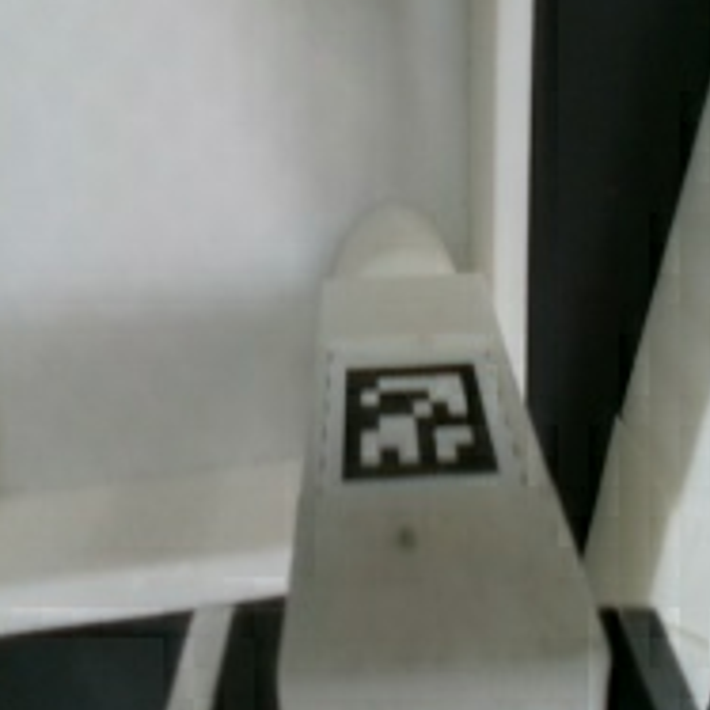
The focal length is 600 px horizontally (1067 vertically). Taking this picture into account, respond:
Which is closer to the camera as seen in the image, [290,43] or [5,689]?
[290,43]

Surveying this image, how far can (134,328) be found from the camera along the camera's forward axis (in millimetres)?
149

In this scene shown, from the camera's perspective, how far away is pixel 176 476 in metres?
0.157

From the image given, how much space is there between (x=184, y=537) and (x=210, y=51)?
65 millimetres

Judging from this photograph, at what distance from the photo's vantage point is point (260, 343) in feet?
0.489

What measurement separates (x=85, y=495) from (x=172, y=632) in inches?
1.23

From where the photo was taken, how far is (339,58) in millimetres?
136

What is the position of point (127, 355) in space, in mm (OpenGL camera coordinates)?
(-56, 0, -150)

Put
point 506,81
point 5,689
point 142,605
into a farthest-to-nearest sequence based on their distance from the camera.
point 5,689 > point 142,605 > point 506,81

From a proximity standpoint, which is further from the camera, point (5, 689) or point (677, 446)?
point (5, 689)

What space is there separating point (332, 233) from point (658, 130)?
0.080 metres

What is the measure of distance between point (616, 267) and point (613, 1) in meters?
0.036

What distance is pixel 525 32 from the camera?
0.125 m

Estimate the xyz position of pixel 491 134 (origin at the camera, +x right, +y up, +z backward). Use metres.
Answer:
(0.030, 0.027, -0.130)

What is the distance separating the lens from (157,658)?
170mm

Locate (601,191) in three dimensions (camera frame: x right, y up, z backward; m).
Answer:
(0.061, 0.023, -0.145)

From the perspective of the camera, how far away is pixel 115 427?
0.154 metres

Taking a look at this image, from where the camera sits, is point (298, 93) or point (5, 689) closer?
point (298, 93)

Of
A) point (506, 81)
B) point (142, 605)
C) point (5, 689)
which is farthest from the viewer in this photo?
point (5, 689)

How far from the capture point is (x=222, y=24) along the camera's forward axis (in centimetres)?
13.5

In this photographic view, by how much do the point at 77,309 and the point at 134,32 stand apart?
4.1 centimetres

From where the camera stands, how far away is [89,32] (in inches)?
5.33

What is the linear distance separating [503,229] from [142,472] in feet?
0.316
